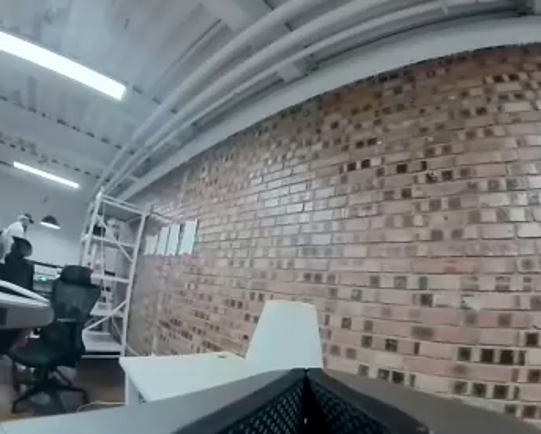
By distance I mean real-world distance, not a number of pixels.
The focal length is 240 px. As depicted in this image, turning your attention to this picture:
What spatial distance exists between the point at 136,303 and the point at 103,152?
9.062 ft

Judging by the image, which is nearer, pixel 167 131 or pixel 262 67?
pixel 262 67

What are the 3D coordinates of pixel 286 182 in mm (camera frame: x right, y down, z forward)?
(89, -202, 1380)

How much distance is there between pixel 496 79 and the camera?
0.729m

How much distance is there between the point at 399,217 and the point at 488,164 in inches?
16.07

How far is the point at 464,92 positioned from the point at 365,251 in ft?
2.873

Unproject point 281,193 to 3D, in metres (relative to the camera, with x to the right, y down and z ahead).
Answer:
(0.062, -0.137, 1.371)

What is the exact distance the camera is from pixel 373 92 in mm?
1176

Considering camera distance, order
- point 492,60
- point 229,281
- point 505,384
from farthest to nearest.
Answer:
1. point 229,281
2. point 492,60
3. point 505,384

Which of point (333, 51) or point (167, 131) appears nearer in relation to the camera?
point (333, 51)

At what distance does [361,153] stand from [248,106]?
4.202 feet

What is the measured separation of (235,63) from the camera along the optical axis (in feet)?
6.324

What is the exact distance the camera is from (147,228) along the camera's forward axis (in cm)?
278.6

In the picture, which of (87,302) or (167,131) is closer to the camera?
(87,302)

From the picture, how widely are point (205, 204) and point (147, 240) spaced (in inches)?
48.13

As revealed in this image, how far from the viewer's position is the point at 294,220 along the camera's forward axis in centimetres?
123.9

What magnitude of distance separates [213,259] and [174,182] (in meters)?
1.359

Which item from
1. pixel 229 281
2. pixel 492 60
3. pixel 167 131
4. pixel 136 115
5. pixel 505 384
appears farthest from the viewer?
pixel 136 115

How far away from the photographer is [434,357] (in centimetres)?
60.1

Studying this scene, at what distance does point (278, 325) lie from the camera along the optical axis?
557mm

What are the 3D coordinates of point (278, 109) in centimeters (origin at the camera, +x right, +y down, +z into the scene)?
(4.4, -77.8, 168.7)

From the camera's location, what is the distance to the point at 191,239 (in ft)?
6.300

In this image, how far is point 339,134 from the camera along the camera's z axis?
1228mm
